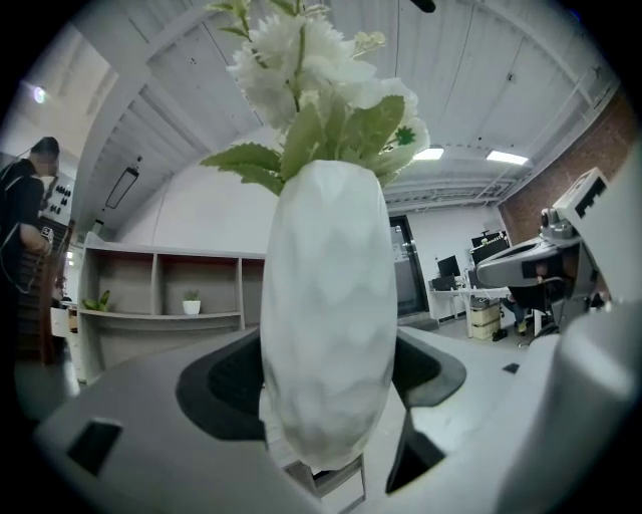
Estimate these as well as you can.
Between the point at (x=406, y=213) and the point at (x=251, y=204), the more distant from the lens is the point at (x=406, y=213).
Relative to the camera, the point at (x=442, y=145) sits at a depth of 5 ft.
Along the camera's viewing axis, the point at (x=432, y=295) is 9 ft out.
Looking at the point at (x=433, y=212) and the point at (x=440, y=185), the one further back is the point at (x=433, y=212).
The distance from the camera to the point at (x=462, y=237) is 10 ft.
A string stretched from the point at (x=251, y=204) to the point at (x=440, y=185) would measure 11 ft.
